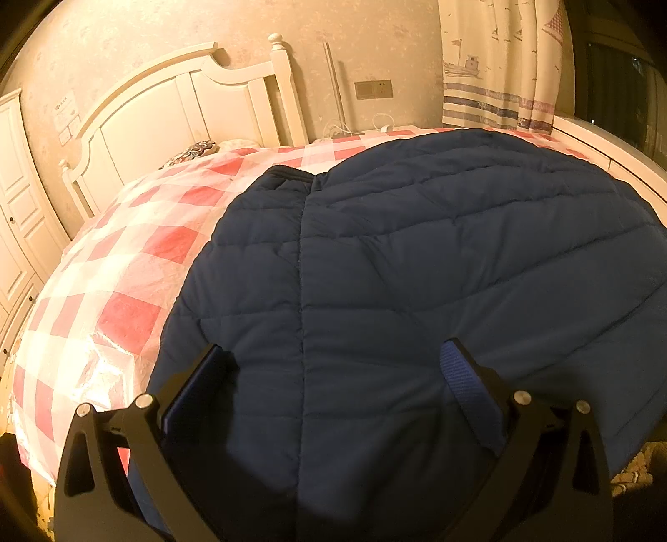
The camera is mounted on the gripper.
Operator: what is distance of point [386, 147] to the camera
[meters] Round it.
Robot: 0.22 meters
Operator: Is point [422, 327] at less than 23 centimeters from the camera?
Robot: yes
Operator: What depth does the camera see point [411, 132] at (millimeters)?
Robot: 477 millimeters
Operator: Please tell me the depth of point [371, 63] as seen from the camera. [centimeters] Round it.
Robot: 87 centimeters
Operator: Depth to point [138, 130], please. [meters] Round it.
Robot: 0.86 meters
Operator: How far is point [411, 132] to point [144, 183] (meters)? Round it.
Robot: 0.56 meters
